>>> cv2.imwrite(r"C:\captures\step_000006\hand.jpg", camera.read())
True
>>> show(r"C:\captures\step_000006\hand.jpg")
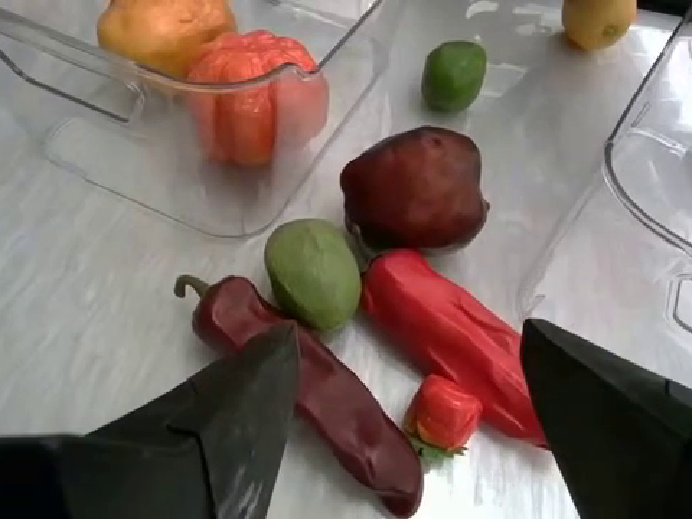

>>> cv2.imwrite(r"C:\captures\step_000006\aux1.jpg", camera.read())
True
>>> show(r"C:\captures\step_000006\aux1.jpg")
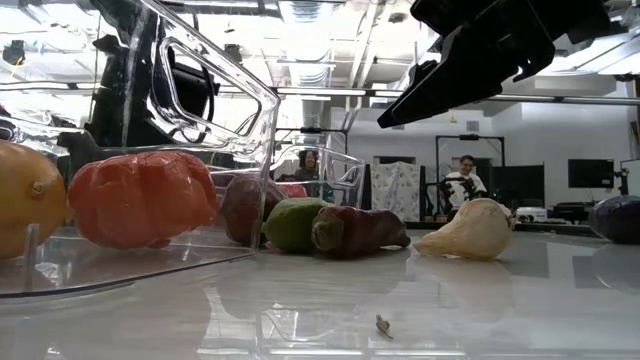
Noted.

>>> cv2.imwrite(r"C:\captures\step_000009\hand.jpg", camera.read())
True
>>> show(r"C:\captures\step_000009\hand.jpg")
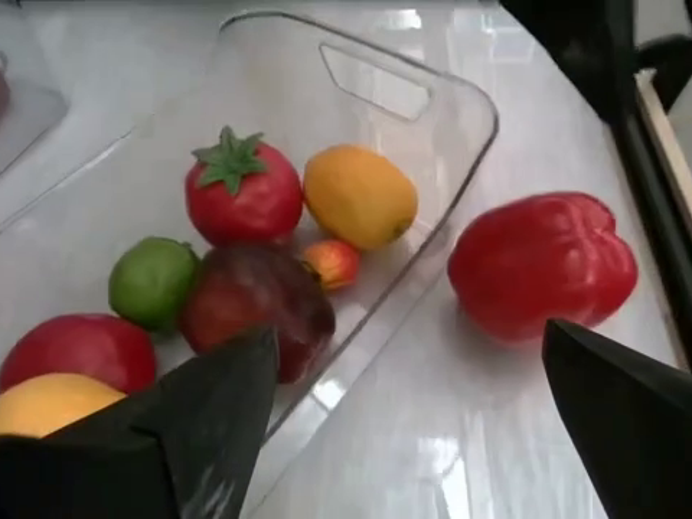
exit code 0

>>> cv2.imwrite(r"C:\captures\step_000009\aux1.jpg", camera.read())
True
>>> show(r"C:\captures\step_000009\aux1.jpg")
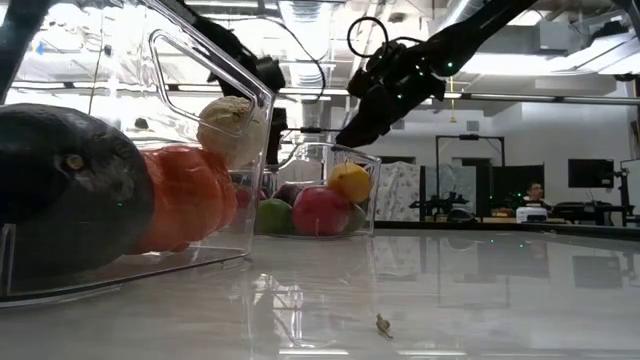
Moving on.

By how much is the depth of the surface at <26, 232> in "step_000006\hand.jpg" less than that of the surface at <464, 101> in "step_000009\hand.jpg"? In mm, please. 133 mm
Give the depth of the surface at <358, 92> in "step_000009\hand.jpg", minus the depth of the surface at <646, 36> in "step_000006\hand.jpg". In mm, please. -60 mm
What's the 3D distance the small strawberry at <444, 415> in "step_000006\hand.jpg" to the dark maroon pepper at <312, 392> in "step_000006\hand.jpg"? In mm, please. 57 mm
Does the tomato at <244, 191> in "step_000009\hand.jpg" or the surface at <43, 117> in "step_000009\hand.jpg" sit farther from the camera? the surface at <43, 117> in "step_000009\hand.jpg"
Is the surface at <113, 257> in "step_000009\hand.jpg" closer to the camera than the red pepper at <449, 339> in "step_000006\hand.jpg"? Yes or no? no
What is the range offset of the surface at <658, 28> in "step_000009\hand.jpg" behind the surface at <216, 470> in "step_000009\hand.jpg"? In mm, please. 305 mm
